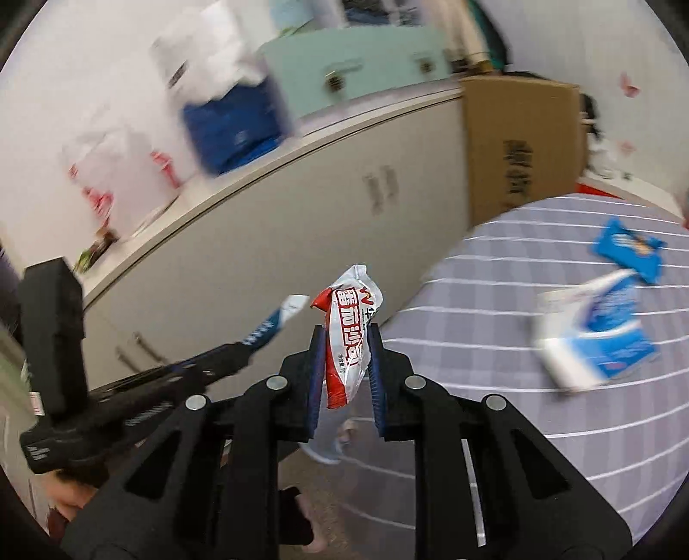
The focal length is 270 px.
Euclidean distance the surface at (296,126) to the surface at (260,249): 341 millimetres
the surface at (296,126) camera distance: 624 millimetres
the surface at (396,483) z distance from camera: 117 millimetres
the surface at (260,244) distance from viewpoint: 574 millimetres
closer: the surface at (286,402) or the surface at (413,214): The surface at (286,402)
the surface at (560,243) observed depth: 215 millimetres
